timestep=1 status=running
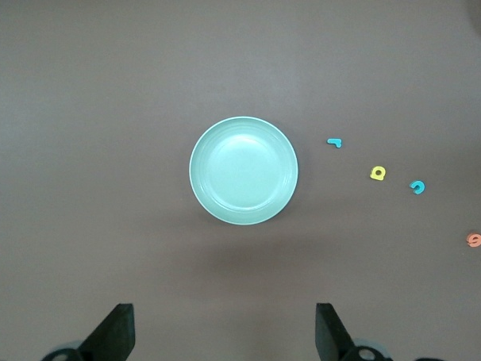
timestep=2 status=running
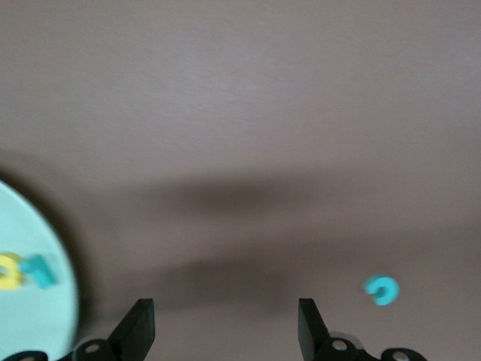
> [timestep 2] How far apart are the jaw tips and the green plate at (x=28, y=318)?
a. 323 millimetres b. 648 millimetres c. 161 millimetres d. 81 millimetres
c
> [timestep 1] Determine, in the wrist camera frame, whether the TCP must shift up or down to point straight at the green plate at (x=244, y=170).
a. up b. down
a
